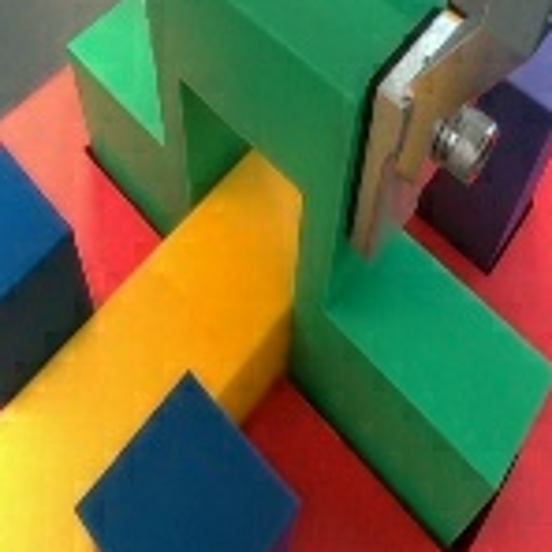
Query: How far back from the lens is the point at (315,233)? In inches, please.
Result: 5.4in.
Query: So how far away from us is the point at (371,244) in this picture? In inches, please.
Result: Maybe 5.2in.
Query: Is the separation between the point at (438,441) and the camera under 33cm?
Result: Yes
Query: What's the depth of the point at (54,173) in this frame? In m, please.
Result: The camera is 0.210m from the point at (54,173).
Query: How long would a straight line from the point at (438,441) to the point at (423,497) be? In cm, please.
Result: Best guess: 2.5cm.
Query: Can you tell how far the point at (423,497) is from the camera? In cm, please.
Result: Its depth is about 16.3cm.
